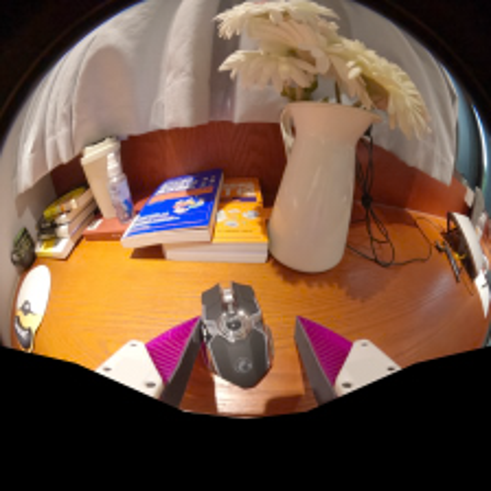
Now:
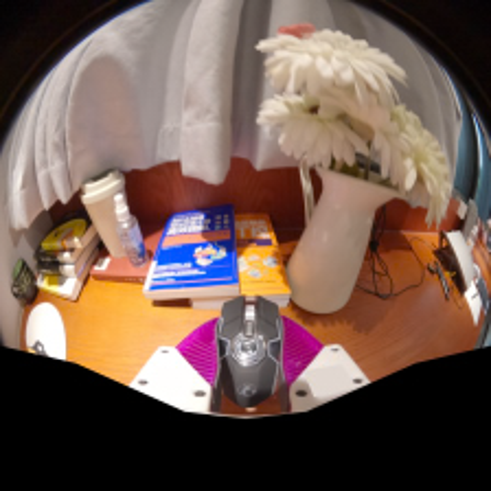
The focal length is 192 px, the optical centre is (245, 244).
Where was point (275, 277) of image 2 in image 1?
[253, 227]
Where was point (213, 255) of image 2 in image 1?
[191, 205]
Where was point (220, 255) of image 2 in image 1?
[197, 204]
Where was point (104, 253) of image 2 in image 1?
[98, 216]
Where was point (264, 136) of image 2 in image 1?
[238, 92]
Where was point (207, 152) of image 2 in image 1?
[180, 101]
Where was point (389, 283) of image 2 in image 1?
[390, 252]
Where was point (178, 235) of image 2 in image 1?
[164, 193]
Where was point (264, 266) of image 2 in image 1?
[243, 217]
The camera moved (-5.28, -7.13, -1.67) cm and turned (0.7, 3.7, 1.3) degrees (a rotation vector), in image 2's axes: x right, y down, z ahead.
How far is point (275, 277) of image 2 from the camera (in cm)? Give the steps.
Same point in image 1: (253, 227)
Lens distortion: small
With the camera's turn undone = (253, 227) rotated by (-0.7, -3.7, -1.3) degrees = (240, 229)
Shift in y = 229 - 277 = -48 px
Pixels from centre = 229 - 244 = -15 px
Depth = (focal length * move down - pixels from centre * move ahead) / shift = (192 * (-7.13) - (-15) * (-1.67)) / (-48) = (-1368.96 - 25.05) / (-48) = -1394.01 / (-48) = 29.0 cm
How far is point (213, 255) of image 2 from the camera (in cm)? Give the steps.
Same point in image 1: (191, 205)
Lens distortion: small
With the camera's turn undone = (191, 205) rotated by (-0.7, -3.7, -1.3) degrees = (177, 208)
Shift in y = 208 - 255 = -47 px
Pixels from centre = 208 - 244 = -36 px
Depth = (focal length * move down - pixels from centre * move ahead) / shift = (192 * (-7.13) - (-36) * (-1.67)) / (-47) = (-1368.96 - 60.12) / (-47) = -1429.08 / (-47) = 30.4 cm
